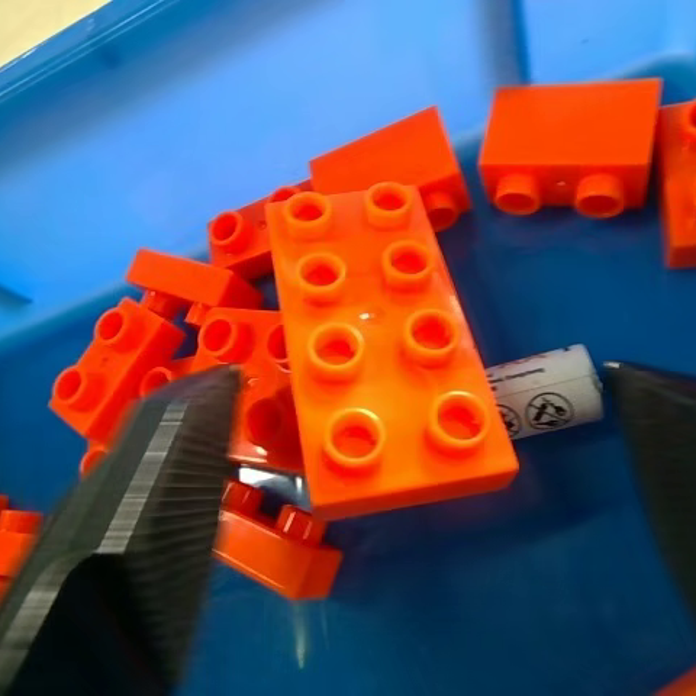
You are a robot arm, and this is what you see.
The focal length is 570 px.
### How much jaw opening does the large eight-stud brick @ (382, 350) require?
2.9 cm

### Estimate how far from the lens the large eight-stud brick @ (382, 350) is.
9.0 cm

